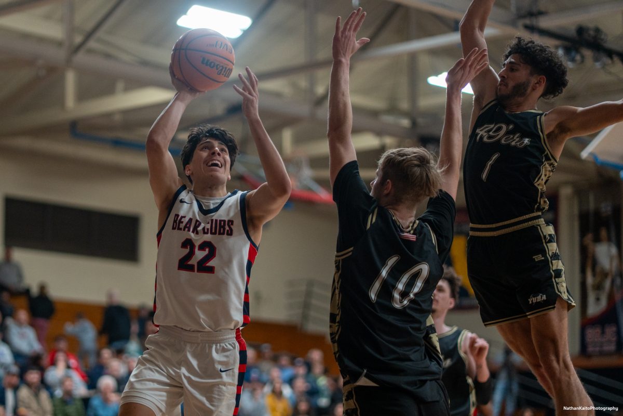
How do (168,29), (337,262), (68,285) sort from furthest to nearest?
(68,285) → (168,29) → (337,262)

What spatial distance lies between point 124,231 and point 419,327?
20196mm

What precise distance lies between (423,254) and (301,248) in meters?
22.9

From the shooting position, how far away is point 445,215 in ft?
14.4

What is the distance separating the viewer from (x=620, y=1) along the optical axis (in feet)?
41.9

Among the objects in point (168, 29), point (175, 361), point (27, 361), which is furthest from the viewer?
point (168, 29)

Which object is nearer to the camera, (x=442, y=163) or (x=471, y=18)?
(x=442, y=163)

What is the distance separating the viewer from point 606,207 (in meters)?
22.6

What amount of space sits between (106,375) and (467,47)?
10.7m

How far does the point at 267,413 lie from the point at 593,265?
33.9ft

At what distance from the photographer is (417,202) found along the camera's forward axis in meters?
4.23

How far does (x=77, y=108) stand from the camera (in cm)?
1936

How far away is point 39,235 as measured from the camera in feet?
71.4

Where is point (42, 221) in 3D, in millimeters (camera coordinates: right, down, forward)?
(-7135, 365, 21922)

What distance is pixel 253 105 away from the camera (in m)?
5.05

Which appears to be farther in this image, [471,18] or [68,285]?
[68,285]

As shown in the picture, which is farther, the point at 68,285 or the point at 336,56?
the point at 68,285

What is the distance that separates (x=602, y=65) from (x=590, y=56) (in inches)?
87.8

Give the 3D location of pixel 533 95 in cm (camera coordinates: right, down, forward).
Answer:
(145, -73, 538)

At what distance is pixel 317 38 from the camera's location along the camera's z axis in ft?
63.1

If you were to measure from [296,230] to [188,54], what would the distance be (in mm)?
21581

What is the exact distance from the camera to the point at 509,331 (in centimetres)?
531

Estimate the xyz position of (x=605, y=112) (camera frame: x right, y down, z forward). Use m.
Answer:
(1.74, -0.56, 4.90)
